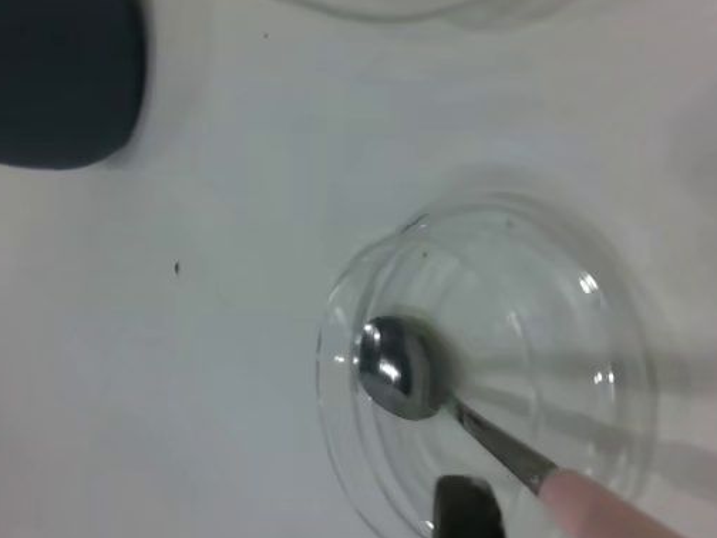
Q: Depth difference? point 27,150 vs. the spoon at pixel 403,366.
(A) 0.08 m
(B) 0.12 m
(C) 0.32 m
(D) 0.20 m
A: (B)
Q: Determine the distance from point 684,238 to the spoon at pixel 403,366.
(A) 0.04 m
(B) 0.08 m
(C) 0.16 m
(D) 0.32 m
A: (B)
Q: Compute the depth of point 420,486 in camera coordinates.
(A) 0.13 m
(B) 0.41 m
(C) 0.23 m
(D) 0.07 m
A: (C)
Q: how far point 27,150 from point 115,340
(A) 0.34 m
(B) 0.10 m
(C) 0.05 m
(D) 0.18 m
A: (B)
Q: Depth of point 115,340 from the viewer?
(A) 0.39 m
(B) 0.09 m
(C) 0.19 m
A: (A)
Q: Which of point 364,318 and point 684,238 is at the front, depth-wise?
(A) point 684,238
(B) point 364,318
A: (A)
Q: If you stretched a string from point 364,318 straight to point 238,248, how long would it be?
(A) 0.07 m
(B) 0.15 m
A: (A)
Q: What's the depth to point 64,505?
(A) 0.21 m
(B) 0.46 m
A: (B)
